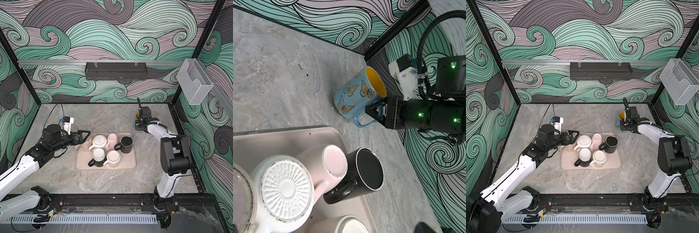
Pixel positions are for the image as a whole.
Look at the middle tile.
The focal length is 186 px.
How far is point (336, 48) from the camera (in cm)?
68.5
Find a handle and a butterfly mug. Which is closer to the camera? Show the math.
Handle: at (361, 125), depth: about 55.9 cm
Butterfly mug: at (360, 92), depth: about 46.0 cm
Comparison: 46.0 < 55.9
Closer to the camera: butterfly mug
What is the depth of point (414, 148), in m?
0.754
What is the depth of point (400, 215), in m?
0.514
